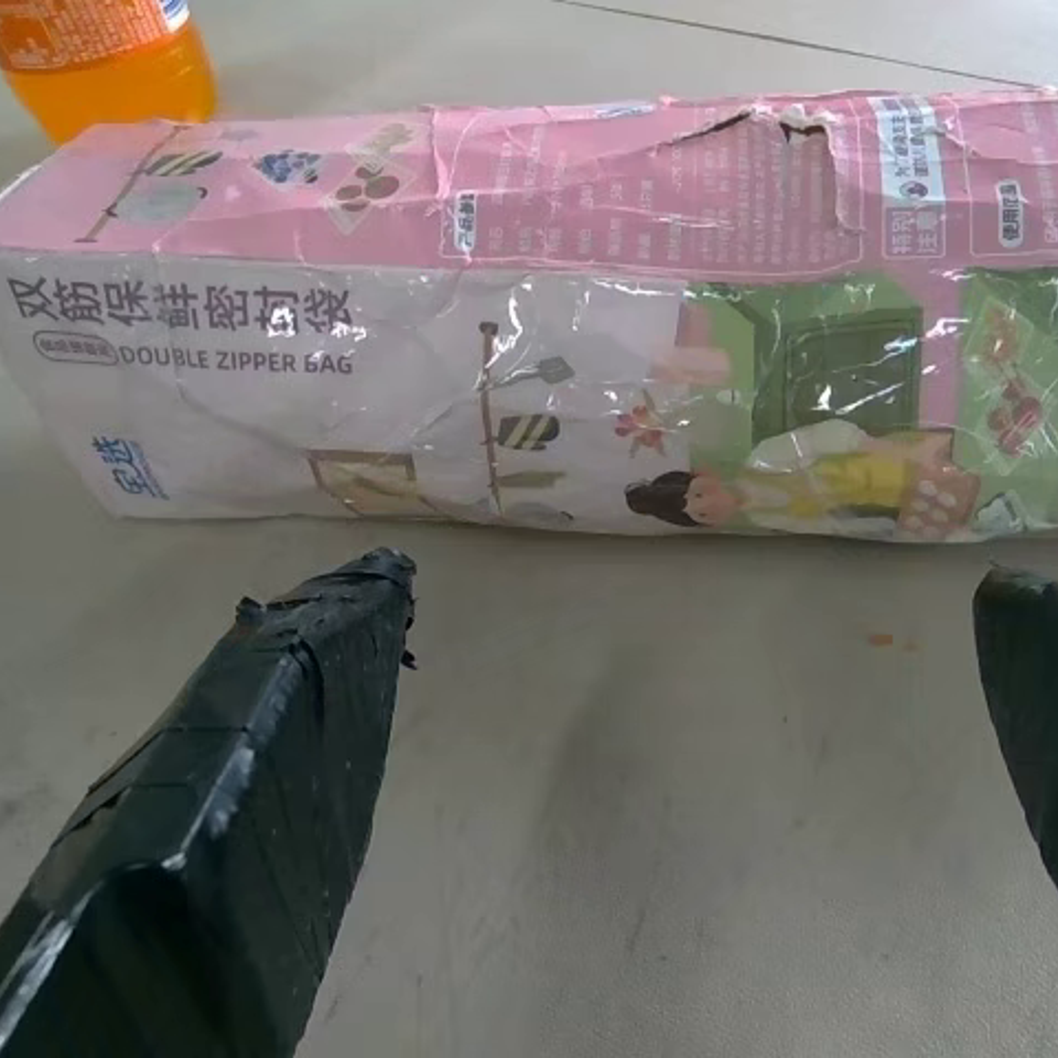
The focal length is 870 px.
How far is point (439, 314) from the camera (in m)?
0.138
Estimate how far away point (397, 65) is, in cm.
32.1
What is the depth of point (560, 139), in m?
0.149
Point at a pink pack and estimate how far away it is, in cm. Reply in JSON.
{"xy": [787, 309], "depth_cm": 13.3}
